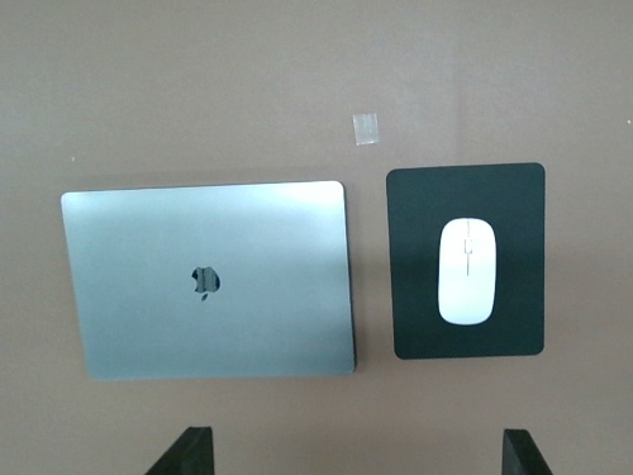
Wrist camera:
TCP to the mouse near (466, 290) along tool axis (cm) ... 36.2
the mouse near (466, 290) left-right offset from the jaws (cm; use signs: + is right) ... 9.1
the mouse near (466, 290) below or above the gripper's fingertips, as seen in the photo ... above
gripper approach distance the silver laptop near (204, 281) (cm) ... 36.6
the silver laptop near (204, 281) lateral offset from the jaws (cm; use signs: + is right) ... -19.1
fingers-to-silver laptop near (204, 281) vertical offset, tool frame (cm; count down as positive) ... -0.1
